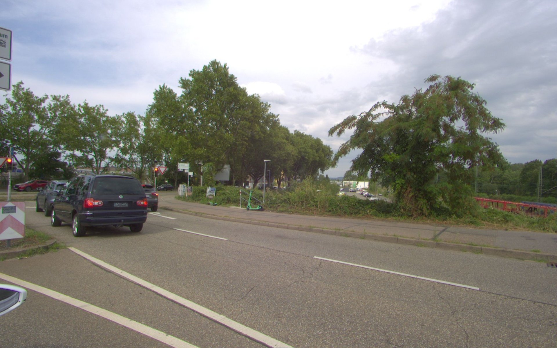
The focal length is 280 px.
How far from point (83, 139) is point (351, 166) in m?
53.0

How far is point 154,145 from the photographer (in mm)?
70195

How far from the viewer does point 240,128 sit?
47.0 metres

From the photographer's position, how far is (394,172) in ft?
40.6

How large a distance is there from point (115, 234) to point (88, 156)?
184ft

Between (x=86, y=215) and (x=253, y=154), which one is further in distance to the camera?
(x=253, y=154)

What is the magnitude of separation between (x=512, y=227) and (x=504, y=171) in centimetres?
206

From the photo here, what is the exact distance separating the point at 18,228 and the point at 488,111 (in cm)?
1307

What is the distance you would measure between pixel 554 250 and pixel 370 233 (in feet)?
13.8

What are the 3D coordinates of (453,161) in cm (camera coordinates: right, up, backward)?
(662, 63, -1079)

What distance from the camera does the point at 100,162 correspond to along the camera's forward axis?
54.8m

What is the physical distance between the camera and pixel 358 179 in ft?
41.0

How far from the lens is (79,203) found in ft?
25.6

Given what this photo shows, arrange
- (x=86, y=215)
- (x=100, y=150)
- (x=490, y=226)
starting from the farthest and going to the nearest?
(x=100, y=150) > (x=490, y=226) > (x=86, y=215)

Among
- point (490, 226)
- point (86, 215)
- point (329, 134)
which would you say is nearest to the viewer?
point (86, 215)

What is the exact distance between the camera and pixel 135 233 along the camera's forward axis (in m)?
8.66

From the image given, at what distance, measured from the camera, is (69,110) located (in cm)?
4247

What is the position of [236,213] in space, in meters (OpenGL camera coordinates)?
(-2.24, -1.74, -15.02)

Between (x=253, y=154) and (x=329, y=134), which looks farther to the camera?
(x=253, y=154)

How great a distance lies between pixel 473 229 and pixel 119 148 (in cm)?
6791

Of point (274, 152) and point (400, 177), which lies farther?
point (274, 152)

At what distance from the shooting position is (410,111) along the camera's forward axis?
39.5 feet

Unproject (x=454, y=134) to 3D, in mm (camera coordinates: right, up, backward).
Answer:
(6936, 1712, -11270)
